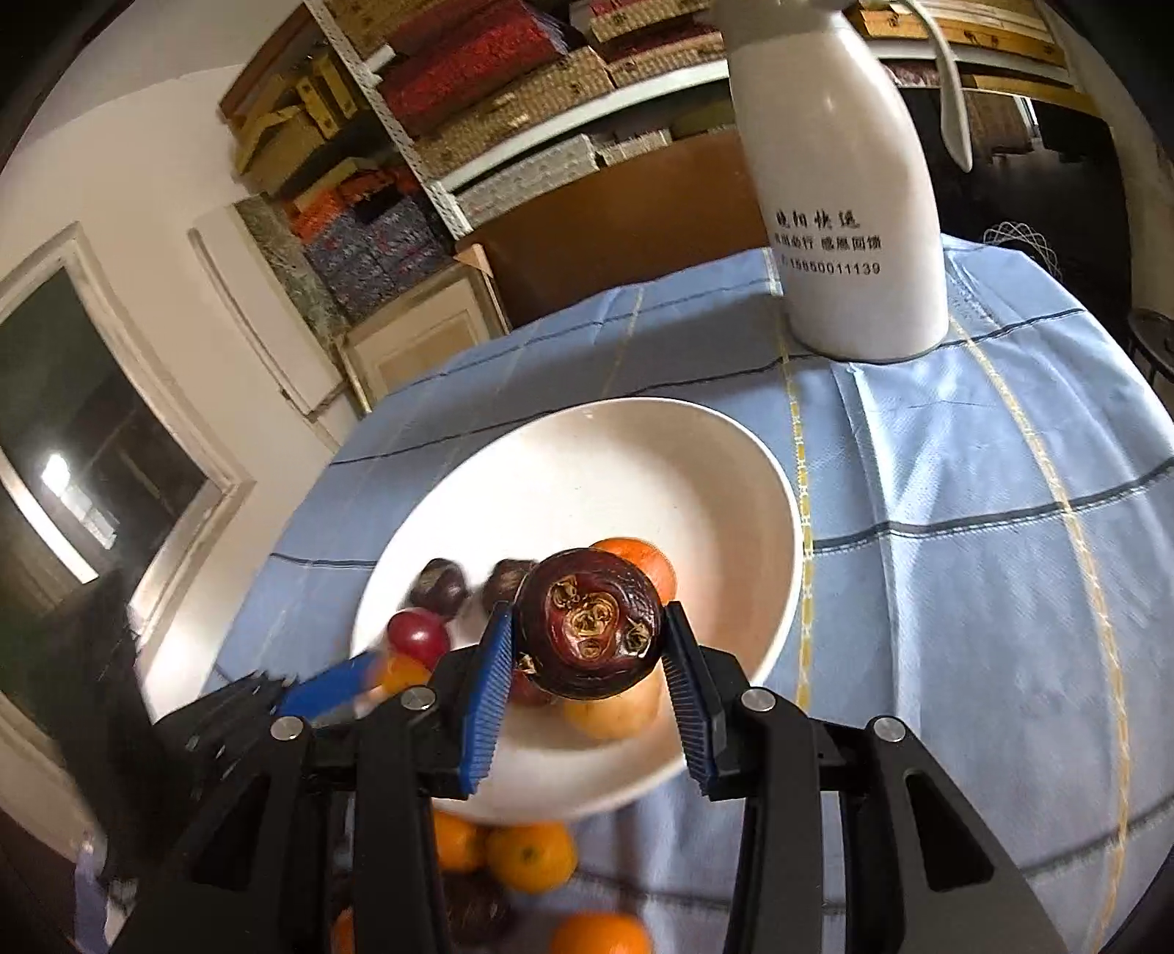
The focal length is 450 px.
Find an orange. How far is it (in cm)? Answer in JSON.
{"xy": [532, 859], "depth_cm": 12.6}
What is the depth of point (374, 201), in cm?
117.4
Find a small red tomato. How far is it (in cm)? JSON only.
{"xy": [417, 634], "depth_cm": 21.6}
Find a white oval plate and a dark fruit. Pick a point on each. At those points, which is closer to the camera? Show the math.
White oval plate: pixel (674, 475), depth ≈ 26.6 cm
Dark fruit: pixel (585, 610), depth ≈ 11.3 cm
Depths: 11.3 < 26.6
Answer: dark fruit
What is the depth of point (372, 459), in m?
0.532
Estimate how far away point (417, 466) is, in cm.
45.9
